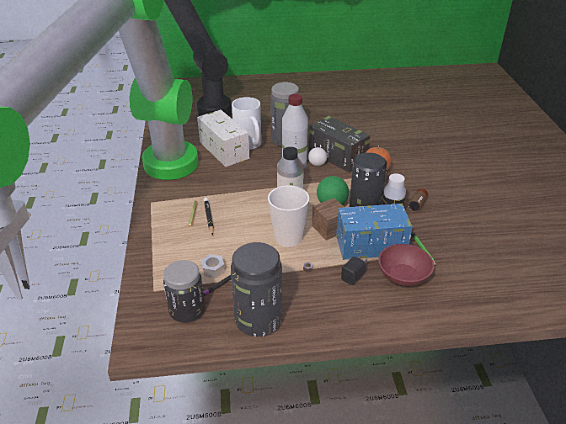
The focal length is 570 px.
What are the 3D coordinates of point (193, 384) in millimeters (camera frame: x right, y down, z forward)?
(-268, 515, 1719)

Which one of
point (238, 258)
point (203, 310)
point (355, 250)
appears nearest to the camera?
point (238, 258)

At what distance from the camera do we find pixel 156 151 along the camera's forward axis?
1.27 metres

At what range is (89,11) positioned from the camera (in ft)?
2.86

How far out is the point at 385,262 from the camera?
3.448 ft

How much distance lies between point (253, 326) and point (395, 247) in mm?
316

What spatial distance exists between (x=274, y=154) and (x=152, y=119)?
0.983 ft

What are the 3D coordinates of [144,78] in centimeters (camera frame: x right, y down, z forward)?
(-27.1, -26.1, 112.6)

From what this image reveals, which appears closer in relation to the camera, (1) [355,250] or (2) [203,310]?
(2) [203,310]

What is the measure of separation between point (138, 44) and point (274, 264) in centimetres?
50.2

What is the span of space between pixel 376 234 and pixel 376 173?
12.7 cm

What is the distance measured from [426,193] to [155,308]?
1.974 ft

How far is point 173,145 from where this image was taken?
1255 millimetres

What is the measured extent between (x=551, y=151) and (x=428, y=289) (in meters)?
0.60

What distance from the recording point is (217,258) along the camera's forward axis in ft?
3.44

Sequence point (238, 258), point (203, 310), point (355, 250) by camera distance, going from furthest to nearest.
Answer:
point (355, 250), point (203, 310), point (238, 258)

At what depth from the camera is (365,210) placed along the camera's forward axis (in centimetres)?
107.5

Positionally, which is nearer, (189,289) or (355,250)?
(189,289)

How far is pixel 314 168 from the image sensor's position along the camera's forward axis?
131.5cm

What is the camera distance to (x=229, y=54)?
1.65 m

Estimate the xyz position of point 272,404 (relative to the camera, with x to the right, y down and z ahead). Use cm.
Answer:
(-3.0, 55.8, 166.4)

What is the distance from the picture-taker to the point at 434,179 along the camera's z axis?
128.1 centimetres
